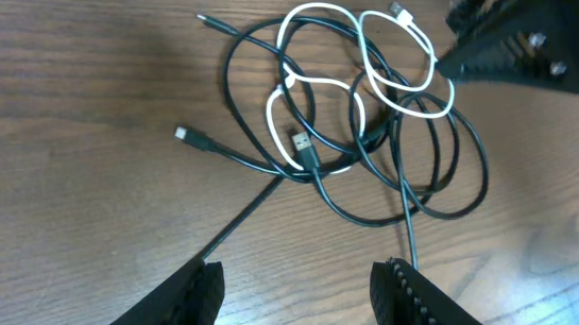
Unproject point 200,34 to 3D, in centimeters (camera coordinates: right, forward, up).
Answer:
(-7.2, 28.1, 10.4)

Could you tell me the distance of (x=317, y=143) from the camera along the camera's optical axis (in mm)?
300

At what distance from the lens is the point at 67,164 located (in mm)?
230

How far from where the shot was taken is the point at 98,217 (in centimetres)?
23.1

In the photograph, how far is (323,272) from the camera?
0.280 metres

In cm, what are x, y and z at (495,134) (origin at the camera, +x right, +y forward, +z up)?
(23.6, 38.5, 3.2)

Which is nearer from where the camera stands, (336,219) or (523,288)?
(336,219)

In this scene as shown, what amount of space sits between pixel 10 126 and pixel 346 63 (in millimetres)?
266

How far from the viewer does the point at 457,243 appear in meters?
0.335

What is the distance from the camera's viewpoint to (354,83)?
0.319 metres

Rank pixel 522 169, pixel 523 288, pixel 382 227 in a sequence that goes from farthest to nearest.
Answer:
pixel 522 169
pixel 523 288
pixel 382 227

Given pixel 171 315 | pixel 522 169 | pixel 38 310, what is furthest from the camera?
pixel 522 169

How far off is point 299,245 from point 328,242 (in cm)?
2.7

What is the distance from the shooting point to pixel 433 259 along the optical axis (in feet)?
1.055

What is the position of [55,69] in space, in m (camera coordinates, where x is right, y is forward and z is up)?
(-0.160, 0.238, 0.064)

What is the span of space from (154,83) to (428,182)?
0.863ft

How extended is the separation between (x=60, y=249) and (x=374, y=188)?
242mm

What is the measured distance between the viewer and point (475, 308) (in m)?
0.328

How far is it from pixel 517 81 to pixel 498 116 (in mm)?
254

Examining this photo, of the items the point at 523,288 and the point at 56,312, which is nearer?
the point at 56,312

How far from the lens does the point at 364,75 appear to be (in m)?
0.333

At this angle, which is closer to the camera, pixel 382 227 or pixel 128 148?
pixel 128 148

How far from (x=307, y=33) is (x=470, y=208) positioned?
239 mm
